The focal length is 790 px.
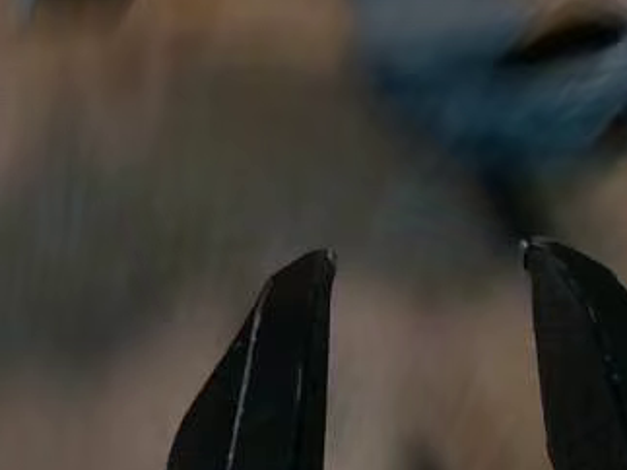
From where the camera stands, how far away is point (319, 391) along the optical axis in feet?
0.28

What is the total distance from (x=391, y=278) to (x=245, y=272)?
3.4cm

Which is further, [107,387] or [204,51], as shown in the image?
[204,51]

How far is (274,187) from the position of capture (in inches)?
8.11

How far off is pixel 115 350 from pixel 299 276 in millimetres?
96

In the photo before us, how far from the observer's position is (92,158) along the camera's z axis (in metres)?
0.23

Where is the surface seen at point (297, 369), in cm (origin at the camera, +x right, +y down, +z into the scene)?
(-0.1, 1.3, 8.1)

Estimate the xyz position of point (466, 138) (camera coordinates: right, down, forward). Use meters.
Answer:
(0.040, -0.025, 0.202)

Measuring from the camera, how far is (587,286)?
0.09 m

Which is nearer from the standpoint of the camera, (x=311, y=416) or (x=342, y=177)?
(x=311, y=416)

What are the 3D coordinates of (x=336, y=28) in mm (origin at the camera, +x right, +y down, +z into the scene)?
(8, -67, 251)

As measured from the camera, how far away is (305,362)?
3.23 inches

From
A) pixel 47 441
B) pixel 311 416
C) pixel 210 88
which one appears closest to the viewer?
pixel 311 416

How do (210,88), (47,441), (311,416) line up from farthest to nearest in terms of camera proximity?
(210,88) → (47,441) → (311,416)

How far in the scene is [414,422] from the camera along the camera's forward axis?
0.503 feet

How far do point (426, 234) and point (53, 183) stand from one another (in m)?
0.10

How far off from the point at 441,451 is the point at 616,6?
152 mm

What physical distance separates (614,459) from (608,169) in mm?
126

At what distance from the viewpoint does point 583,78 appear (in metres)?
0.21

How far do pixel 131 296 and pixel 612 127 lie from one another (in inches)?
4.94

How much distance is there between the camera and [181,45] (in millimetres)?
259

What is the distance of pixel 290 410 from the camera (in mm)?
77
